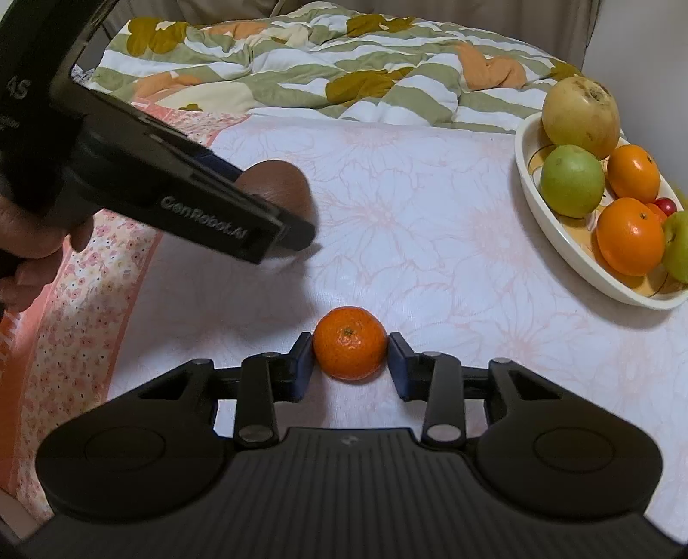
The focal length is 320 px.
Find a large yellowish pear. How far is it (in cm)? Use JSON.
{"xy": [581, 114], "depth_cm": 16.9}
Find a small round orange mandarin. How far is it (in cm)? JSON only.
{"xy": [349, 344], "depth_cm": 14.0}
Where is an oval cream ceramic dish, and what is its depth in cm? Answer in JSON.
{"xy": [559, 241], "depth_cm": 16.8}
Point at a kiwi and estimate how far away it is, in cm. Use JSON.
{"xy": [280, 183], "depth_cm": 17.7}
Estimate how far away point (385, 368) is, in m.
0.16
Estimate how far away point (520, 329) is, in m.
0.17
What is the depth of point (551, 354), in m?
0.16
